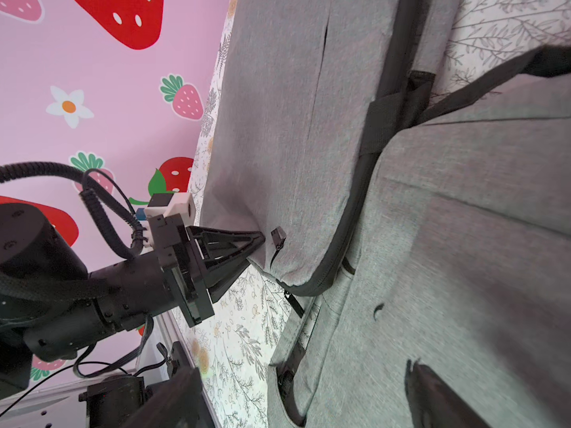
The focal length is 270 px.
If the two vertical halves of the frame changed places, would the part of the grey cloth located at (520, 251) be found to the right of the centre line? no
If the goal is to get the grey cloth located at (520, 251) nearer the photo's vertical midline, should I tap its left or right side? right
